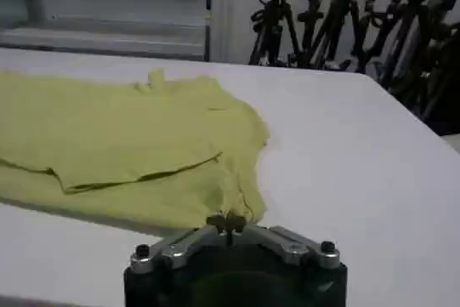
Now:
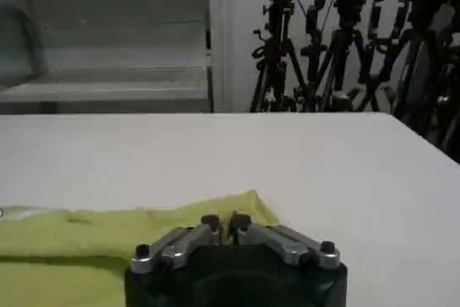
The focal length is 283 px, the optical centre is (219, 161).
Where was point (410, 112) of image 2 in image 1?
[395, 87]
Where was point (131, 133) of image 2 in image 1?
[131, 71]
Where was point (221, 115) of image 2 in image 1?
[216, 64]
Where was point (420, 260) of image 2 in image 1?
[359, 168]
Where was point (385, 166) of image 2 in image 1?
[351, 110]
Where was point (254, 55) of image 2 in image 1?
[253, 18]
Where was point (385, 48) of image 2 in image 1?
[380, 23]
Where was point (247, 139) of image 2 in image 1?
[237, 84]
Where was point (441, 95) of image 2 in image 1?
[425, 71]
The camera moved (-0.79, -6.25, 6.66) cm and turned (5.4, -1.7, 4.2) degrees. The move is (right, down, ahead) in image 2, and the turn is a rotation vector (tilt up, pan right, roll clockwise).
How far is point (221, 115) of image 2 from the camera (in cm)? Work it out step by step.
In image 1: (216, 64)
Lens distortion: small
Corrected for the turn = (216, 64) rotated by (-5.4, 1.7, -4.2) degrees = (218, 93)
Shift in y = 93 - 115 = -22 px
Pixels from centre = 93 - 161 = -68 px
Depth = (focal length × move down - pixels from centre × move ahead) / shift = (283 × (-6.25) - (-68) × 6.66) / (-22) = (-1768.75 - (-452.88)) / (-22) = -1315.87 / (-22) = 59.8 cm
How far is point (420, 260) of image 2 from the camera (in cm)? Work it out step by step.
In image 1: (359, 168)
Lens distortion: small
Corrected for the turn = (359, 168) rotated by (-5.4, 1.7, -4.2) degrees = (371, 184)
Shift in y = 184 - 260 = -76 px
Pixels from centre = 184 - 161 = 23 px
Depth = (focal length × move down - pixels from centre × move ahead) / shift = (283 × (-6.25) - 23 × 6.66) / (-76) = (-1768.75 - 153.18) / (-76) = -1921.93 / (-76) = 25.3 cm
